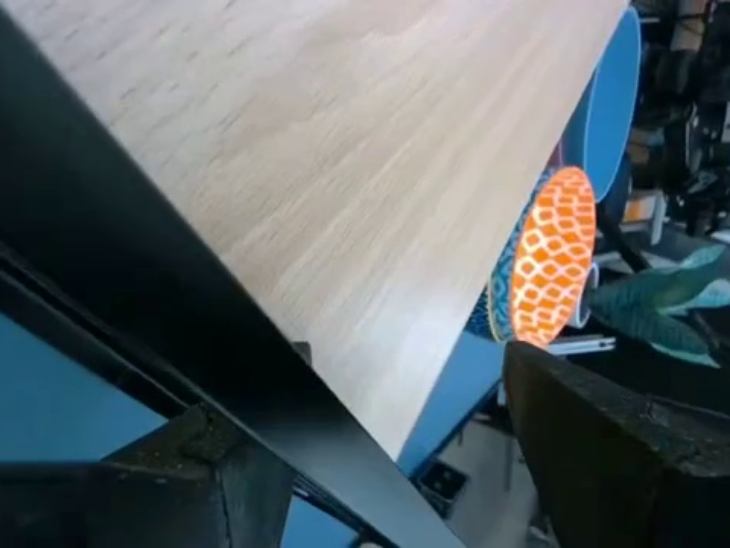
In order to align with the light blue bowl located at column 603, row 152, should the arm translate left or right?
Right.
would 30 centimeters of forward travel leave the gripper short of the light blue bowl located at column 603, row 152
Yes.
